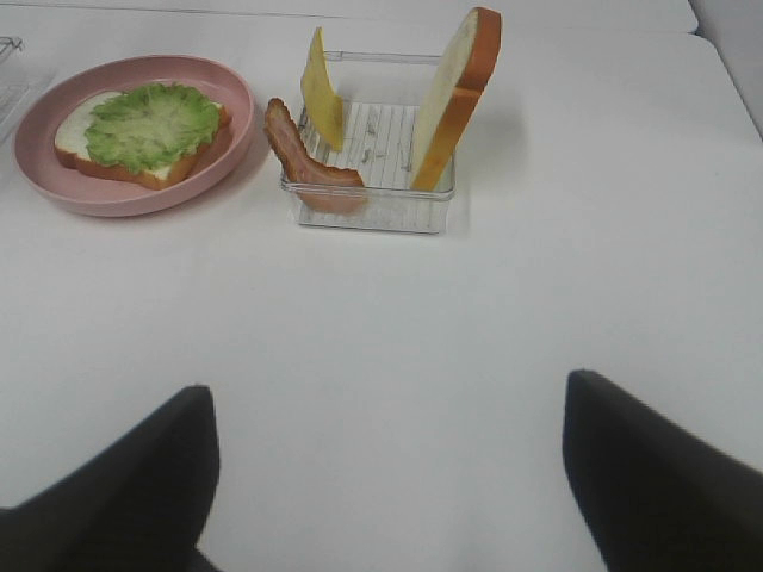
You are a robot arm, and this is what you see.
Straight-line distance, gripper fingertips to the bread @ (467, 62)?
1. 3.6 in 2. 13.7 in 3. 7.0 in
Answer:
2. 13.7 in
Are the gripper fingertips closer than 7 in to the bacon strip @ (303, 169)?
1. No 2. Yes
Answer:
1. No
